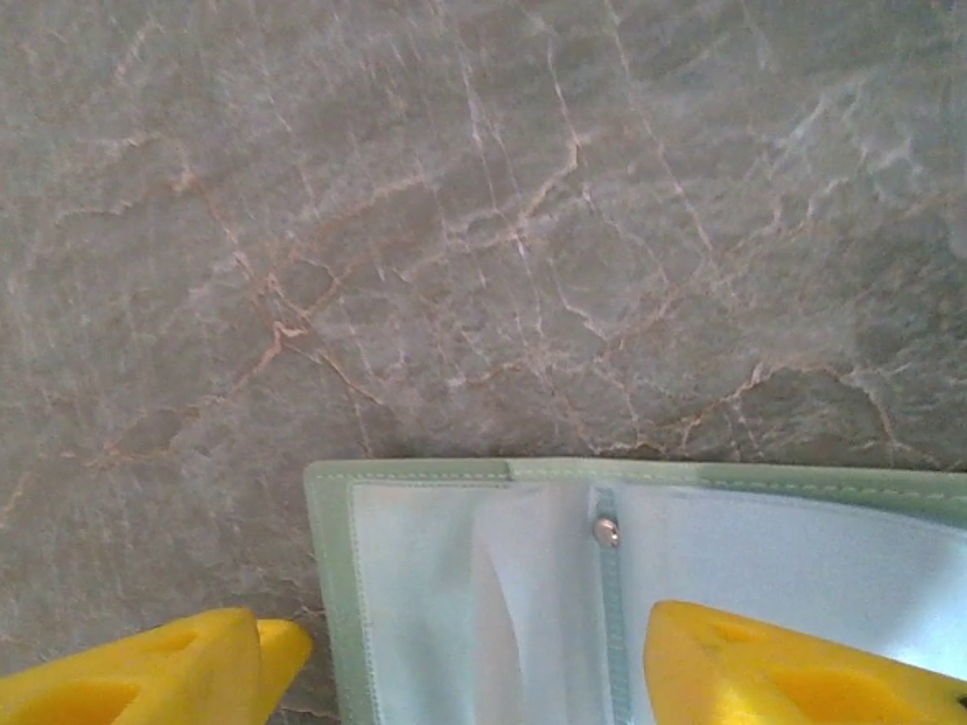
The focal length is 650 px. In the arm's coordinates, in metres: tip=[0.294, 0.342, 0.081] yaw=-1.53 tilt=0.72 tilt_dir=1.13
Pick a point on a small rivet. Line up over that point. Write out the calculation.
Small rivet: at (605, 531)
Where the gripper would land: (616, 521)
Error right in the image ~ -0.003 m
Error up in the image ~ -0.003 m
Image right, in the arm's axes = (cos(yaw), sin(yaw)) = (cos(-1.53), sin(-1.53)) = (0.041, -0.999)
Image up, in the arm's axes = (-sin(yaw), cos(yaw)) = (0.999, 0.041)
Move = error right * image right + error up * image up = -0.003 * (0.041, -0.999) + (-0.003) * (0.999, 0.041) = (-0.003, 0.003) m
New position = tip + move = (0.294, 0.342) + (-0.003, 0.003) = (0.291, 0.345) m
Length of the move = sqrt((-0.003)**2 + 0.003**2) = 0.004 m
Lined up before moving (within 0.02 m)? 0.004 < 0.02, so yes
